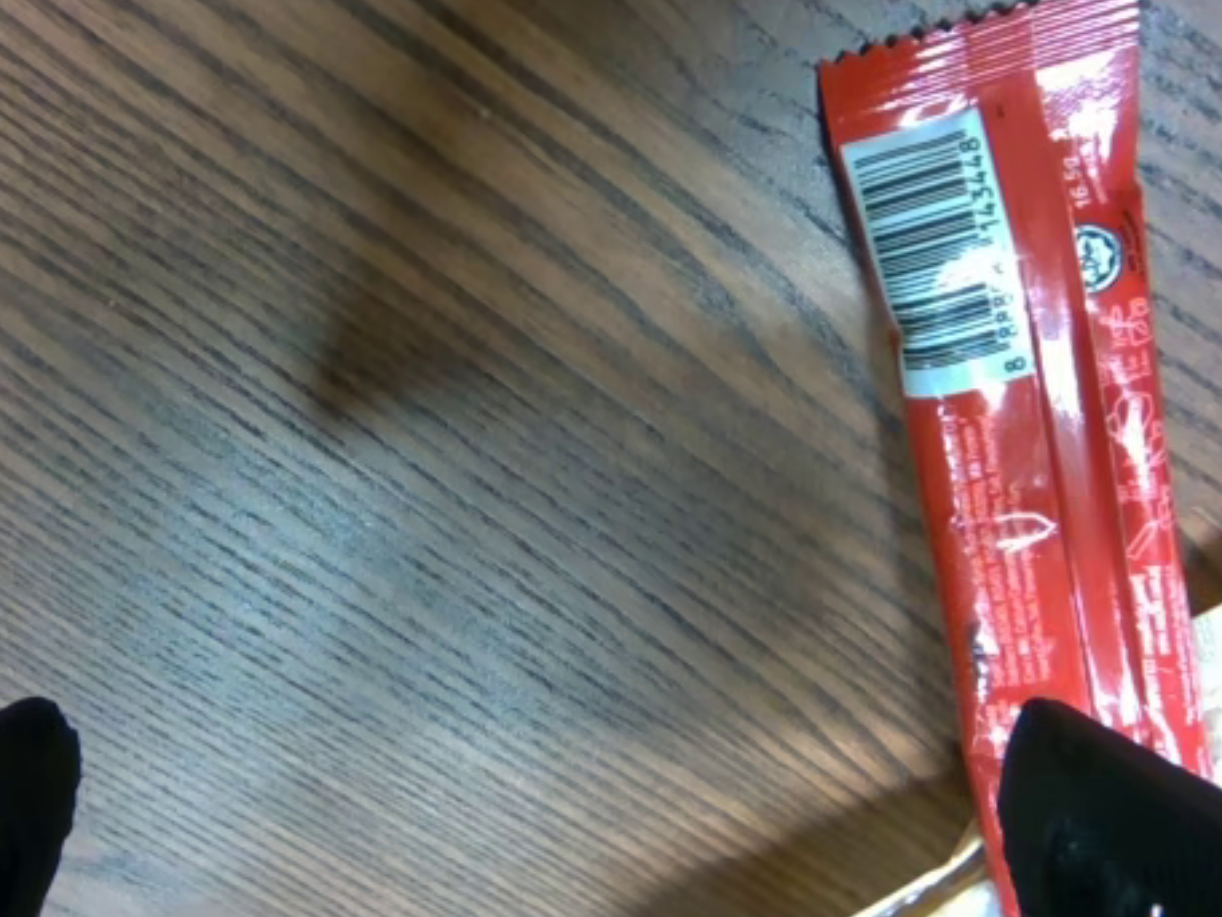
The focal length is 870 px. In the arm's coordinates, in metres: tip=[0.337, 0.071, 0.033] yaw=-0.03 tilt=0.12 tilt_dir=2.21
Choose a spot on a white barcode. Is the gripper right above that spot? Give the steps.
White barcode: pixel (936, 229)
Going straight down, the gripper lands at: (540, 572)
Gap right in the picture ≈ 0.047 m
Gap up in the picture ≈ 0.053 m
Picture right, in the arm's axes = (cos(yaw), sin(yaw)) = (cos(-0.03), sin(-0.03)) = (1.000, -0.030)
Picture up, in the arm's axes = (-sin(yaw), cos(yaw)) = (0.030, 1.000)
Move = gap right × picture right + gap up × picture up = 0.047 × (1.000, -0.030) + 0.053 × (0.030, 1.000) = (0.049, 0.052) m
New position = tip + move = (0.337, 0.071) + (0.049, 0.052) = (0.386, 0.123) m
Distance to move = √(0.049² + 0.052²) = 0.071 m
Lined up (within 0.02 m)? 0.071 ≥ 0.02, so no
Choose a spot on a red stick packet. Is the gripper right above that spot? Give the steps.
Red stick packet: pixel (984, 116)
Going straight down, the gripper lands at: (540, 572)
Gap right in the picture ≈ 0.051 m
Gap up in the picture ≈ 0.067 m
Picture right, in the arm's axes = (cos(yaw), sin(yaw)) = (cos(-0.03), sin(-0.03)) = (1.000, -0.030)
Picture up, in the arm's axes = (-sin(yaw), cos(yaw)) = (0.030, 1.000)
Move = gap right × picture right + gap up × picture up = 0.051 × (1.000, -0.030) + 0.067 × (0.030, 1.000) = (0.053, 0.065) m
New position = tip + move = (0.337, 0.071) + (0.053, 0.065) = (0.390, 0.136) m
Distance to move = √(0.053² + 0.065²) = 0.084 m
Lined up (within 0.02 m)? 0.084 ≥ 0.02, so no
